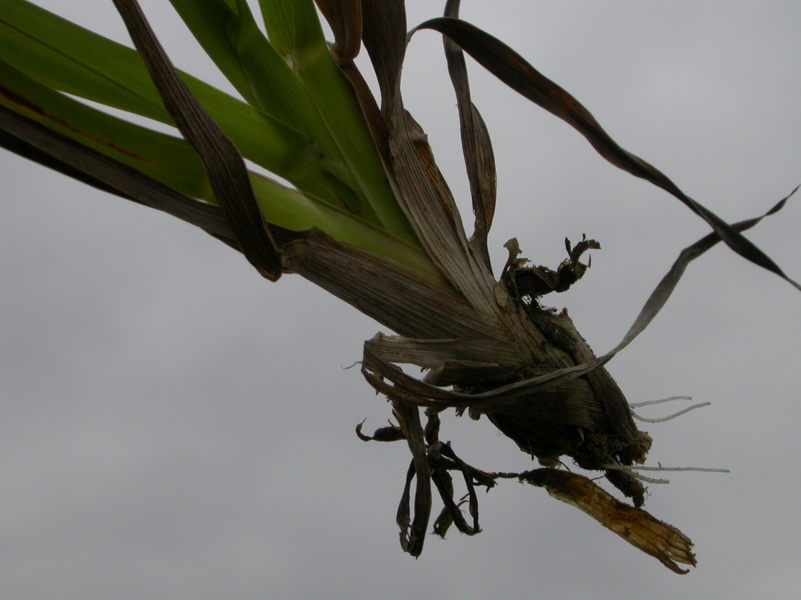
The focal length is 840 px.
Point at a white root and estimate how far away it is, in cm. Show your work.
Pixel: (660, 403)
Edges: (631, 413), (710, 403)
Size in pixels = √((710 - 631)² + (413 - 403)²) = 80 px
Actual size ≈ 2.2 cm
Depth = focal length × actual size / size in pixels = 840 × 2.2 / 80 = 23.1 cm
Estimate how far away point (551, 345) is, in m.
0.204
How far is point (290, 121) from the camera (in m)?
0.208
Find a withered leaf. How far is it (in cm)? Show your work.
Pixel: (617, 517)
Edges: (532, 471), (694, 560)
Size in pixels = √((694 - 532)² + (560 - 471)²) = 185 px
Actual size ≈ 4.6 cm
Depth = focal length × actual size / size in pixels = 840 × 4.6 / 185 = 20.9 cm
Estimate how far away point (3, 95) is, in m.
0.163
